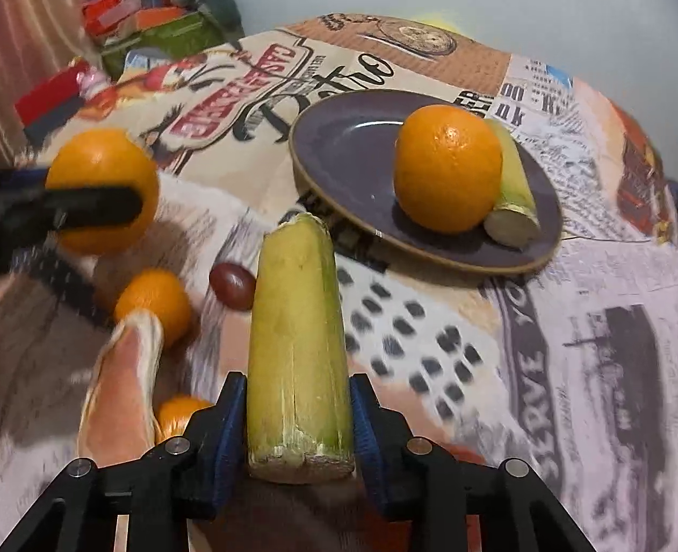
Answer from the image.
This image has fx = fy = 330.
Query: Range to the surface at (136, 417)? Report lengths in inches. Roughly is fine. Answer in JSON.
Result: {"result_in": 3}
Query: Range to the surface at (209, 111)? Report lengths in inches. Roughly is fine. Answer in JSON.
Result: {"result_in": 10}
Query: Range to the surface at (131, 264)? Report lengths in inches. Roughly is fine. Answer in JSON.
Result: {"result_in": 6}
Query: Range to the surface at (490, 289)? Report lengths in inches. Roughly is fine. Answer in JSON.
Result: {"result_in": 6}
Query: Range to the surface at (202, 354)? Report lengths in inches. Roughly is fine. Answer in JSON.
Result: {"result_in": 5}
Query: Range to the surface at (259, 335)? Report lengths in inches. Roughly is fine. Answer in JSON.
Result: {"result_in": 4}
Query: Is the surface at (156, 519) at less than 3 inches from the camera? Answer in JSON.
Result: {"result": true}
